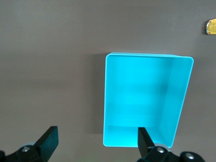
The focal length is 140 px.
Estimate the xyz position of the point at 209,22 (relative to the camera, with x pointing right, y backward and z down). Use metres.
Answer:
(0.315, -0.417, -0.180)

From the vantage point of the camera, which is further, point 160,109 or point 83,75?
point 160,109

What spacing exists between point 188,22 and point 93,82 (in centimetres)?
37.1

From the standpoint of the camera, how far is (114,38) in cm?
44.5

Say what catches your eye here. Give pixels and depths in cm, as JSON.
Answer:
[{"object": "car", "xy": [213, 27], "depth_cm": 41.2}, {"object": "bin", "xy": [146, 97], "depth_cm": 51.3}]

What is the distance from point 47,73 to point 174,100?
44.9cm

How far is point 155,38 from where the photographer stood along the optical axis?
0.444 meters

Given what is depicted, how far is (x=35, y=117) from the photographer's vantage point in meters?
0.547

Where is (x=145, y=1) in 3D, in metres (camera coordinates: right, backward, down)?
(0.113, -0.410, -0.241)

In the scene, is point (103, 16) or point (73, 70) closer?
point (103, 16)

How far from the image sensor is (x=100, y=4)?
41.3 cm

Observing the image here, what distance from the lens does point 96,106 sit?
1.728ft

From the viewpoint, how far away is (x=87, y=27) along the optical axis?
0.435 metres

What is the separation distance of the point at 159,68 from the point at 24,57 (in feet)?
1.547

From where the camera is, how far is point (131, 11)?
16.48 inches

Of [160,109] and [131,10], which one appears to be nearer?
[131,10]

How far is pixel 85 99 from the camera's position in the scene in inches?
20.41

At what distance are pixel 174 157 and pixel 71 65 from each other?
1.405 ft
